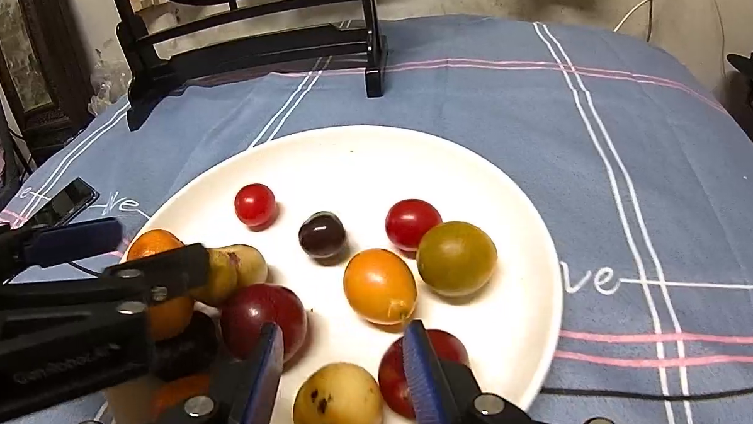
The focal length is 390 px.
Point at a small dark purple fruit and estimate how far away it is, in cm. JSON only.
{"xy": [320, 236], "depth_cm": 21.6}
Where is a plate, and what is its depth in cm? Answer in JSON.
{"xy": [348, 171], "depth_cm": 28.0}
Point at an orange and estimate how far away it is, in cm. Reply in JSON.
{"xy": [169, 316], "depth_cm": 16.5}
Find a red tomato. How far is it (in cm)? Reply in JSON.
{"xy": [407, 222], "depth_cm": 20.9}
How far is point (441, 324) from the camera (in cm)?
19.0
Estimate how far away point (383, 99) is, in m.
0.389
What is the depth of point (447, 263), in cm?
17.9
